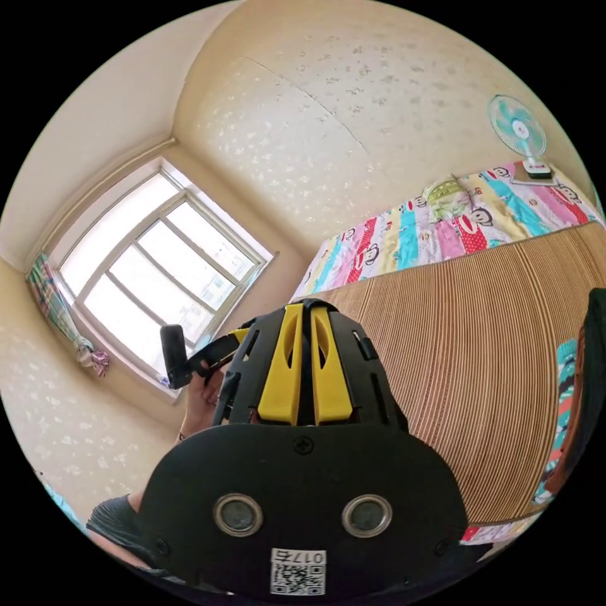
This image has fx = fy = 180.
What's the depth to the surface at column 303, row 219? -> 1469 millimetres.
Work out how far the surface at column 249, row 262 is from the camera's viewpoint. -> 1769 millimetres.
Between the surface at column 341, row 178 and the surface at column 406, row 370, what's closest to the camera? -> The surface at column 406, row 370.
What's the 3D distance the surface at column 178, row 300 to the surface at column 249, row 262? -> 805 millimetres.
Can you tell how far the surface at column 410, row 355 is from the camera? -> 412 millimetres.
